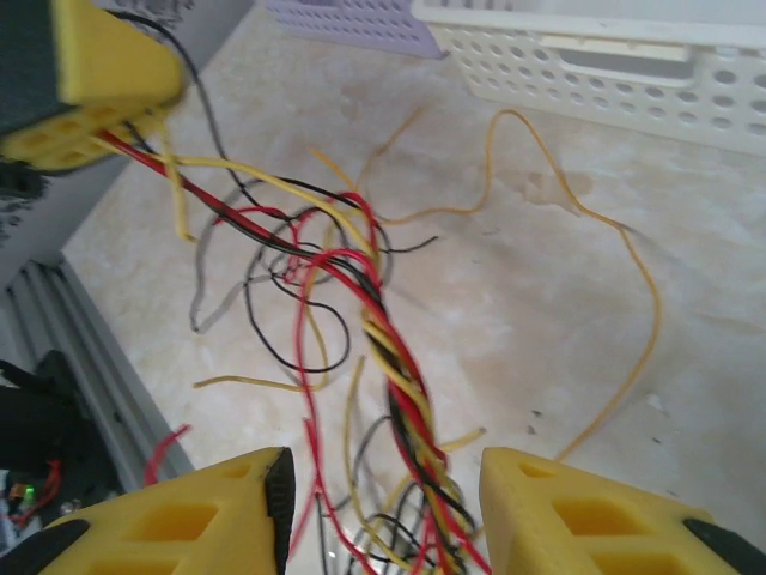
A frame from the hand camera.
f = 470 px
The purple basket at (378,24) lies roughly 0.37 meters from the fingertips.
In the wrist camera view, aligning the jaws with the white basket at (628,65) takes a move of 0.11 meters to the right and 0.07 meters up.
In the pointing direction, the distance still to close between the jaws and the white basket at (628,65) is 0.17 meters.
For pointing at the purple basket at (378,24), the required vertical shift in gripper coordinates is up.
